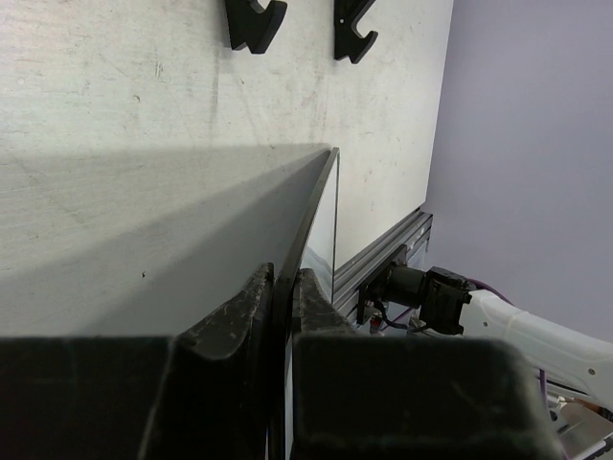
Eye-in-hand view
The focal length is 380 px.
Q1. Estimate the extra distance from the camera to the surface at 470,303 compared with the surface at 154,162.
A1. It's 12.0 inches farther away.

Q2. So how far away from us is the surface at 135,228 in this picture?
A2. About 7.9 inches from the camera.

Q3. Quick sanity check: the surface at 295,297 more than 9.9 inches out from the camera? Reply YES or NO.
A3. NO.

Q4. Calculate the distance from the surface at 135,228 to the surface at 295,297.
A4. Somewhere around 5.1 inches.

Q5. Is the surface at 307,67 further back in the scene than the surface at 497,236? Reply YES or NO.
A5. NO.

Q6. Camera-to-surface at 398,63 range?
A6. It's roughly 19.2 inches from the lens.

Q7. Straight-line distance, the surface at 398,63 to the surface at 154,162?
A7. Roughly 15.6 inches.

